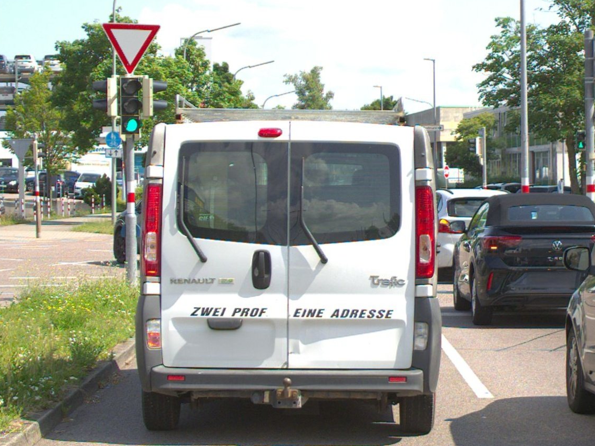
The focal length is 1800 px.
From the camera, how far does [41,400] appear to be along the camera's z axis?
38.1ft

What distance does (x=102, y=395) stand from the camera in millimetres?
13183

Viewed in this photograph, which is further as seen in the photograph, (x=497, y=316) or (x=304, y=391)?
(x=497, y=316)

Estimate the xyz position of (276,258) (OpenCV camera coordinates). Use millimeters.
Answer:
(-119, 206, 10508)

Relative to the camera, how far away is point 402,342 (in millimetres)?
10568

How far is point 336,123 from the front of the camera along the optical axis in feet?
38.4

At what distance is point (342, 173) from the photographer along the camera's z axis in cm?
1058

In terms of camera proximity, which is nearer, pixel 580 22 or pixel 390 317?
pixel 390 317

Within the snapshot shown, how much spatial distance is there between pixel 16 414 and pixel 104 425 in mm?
928

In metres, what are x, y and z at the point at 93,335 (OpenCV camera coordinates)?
(-1.81, 0.99, 16.08)

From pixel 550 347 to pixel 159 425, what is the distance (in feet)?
25.0

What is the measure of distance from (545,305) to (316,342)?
9715 millimetres

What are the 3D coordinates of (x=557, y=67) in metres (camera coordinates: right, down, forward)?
(9.89, -5.87, 68.24)

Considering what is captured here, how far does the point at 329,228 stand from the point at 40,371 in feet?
10.1

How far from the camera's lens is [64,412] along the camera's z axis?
38.2 ft

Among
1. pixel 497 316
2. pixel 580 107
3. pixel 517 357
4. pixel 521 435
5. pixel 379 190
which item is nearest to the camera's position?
pixel 521 435

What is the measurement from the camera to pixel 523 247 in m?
19.9

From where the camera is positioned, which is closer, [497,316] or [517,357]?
[517,357]

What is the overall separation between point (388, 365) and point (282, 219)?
2.45m

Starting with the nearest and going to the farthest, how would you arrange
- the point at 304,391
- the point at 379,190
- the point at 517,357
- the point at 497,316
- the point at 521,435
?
the point at 304,391 → the point at 521,435 → the point at 379,190 → the point at 517,357 → the point at 497,316

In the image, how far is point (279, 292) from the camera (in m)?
10.4

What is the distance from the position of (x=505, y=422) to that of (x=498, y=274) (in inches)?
306

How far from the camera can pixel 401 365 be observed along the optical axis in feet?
34.5
